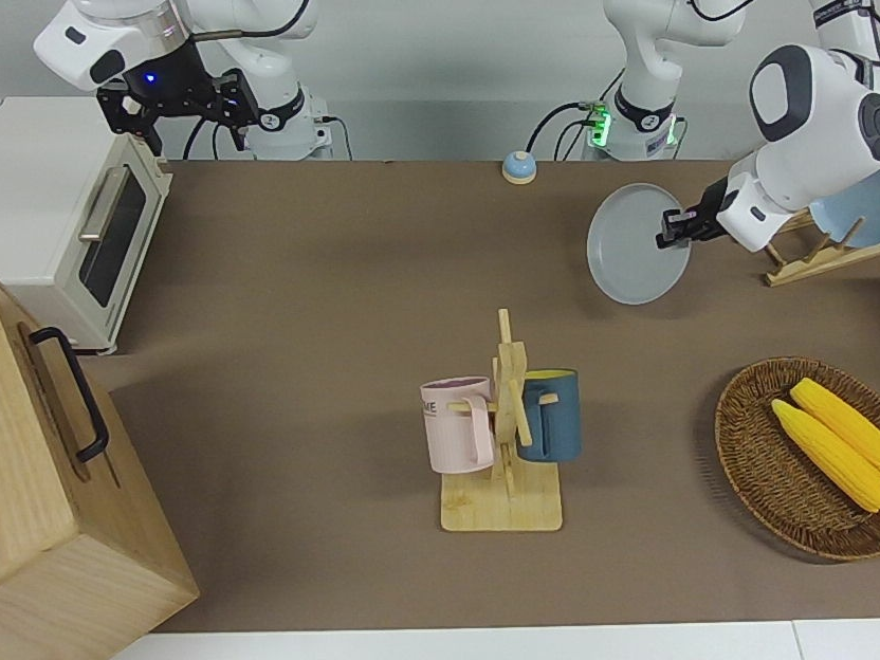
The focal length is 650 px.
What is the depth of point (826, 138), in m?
0.696
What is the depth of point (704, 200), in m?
0.862
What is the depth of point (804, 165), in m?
0.721
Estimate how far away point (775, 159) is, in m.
0.757
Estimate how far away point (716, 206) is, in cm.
84.4
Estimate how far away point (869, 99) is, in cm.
68.6
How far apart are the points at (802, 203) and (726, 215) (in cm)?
9.0
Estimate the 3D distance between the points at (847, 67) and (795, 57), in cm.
7.4
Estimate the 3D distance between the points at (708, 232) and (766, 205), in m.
0.136
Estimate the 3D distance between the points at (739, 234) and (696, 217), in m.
0.102
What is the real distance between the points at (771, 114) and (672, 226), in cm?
20.1
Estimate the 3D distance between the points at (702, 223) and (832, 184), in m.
0.192
